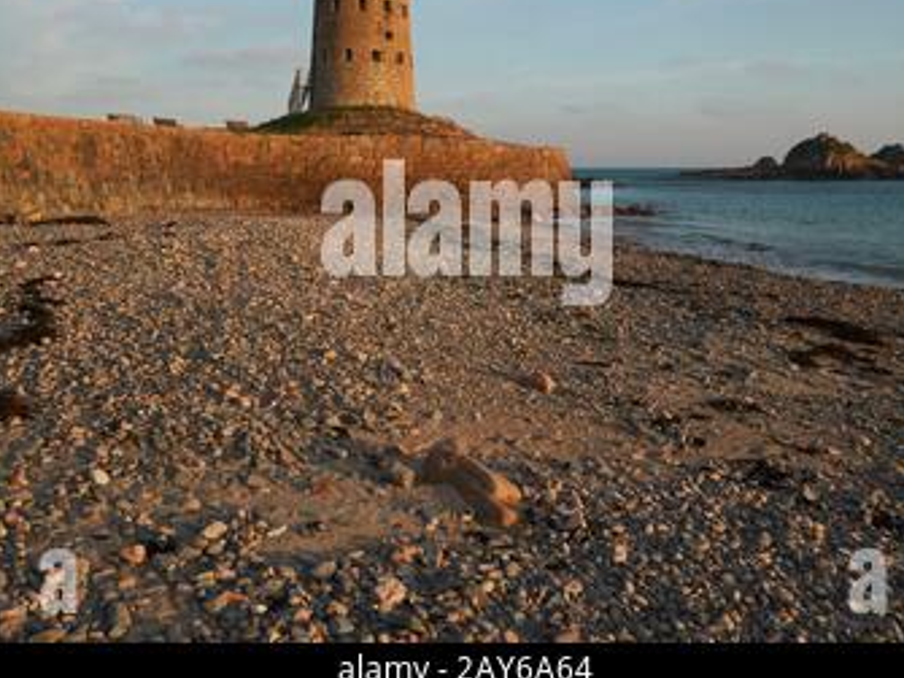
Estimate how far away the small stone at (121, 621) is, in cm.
436.7
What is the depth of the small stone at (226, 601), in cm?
459.4
